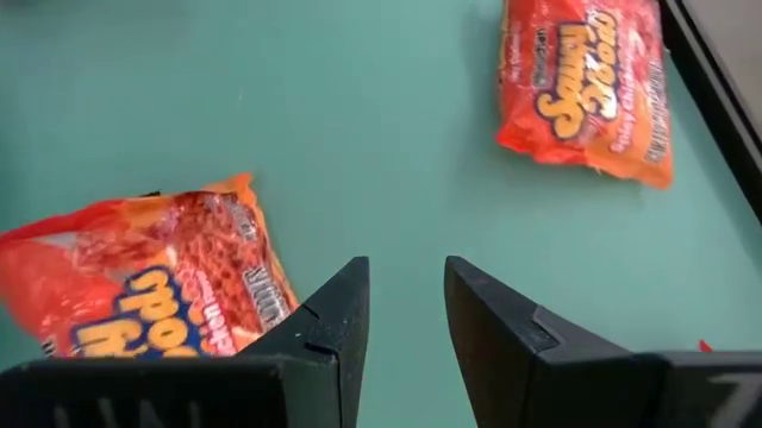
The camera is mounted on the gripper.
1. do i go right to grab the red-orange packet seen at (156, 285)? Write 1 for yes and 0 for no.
0
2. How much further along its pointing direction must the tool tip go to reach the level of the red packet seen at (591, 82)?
153 mm
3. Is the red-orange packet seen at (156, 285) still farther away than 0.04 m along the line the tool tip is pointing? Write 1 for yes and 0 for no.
1
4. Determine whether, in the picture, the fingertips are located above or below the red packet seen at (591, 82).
below
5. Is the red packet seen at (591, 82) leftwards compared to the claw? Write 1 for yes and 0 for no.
0
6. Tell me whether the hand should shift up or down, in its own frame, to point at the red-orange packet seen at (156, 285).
down
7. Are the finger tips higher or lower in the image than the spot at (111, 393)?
higher
